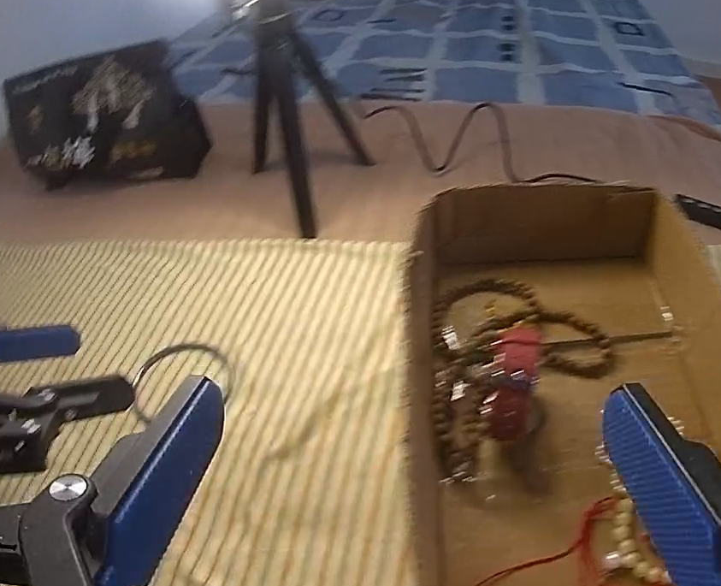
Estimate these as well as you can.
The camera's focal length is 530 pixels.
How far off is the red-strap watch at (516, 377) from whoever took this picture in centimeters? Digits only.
23.1
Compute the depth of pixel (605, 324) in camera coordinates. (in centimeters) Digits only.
30.7
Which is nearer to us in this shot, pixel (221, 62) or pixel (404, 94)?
pixel (404, 94)
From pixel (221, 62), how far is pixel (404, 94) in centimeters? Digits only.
35.7
